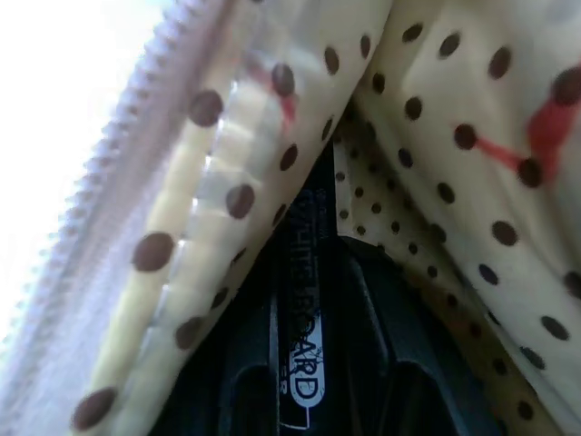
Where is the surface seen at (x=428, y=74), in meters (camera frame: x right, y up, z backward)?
(0.025, 0.025, -0.062)

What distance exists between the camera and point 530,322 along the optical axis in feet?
0.200

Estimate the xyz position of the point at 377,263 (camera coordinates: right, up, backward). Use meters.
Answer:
(0.019, -0.010, -0.075)

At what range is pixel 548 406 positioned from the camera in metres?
0.064

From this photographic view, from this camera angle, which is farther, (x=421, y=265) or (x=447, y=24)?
(x=421, y=265)

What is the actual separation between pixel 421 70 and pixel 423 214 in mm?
29

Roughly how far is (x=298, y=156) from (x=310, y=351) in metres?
0.043

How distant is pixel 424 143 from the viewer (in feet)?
0.213

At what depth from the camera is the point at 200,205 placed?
0.178 ft

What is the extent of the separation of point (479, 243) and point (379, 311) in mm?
21

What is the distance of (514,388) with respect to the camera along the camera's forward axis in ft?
0.242

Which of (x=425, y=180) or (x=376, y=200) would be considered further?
(x=376, y=200)

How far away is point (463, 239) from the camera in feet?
0.210

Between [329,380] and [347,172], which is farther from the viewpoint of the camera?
[347,172]

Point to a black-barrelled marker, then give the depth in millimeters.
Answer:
[303,300], 82 millimeters

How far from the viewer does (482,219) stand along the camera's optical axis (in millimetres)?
61

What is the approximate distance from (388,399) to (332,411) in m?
0.019

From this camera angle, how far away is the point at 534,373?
0.063 metres
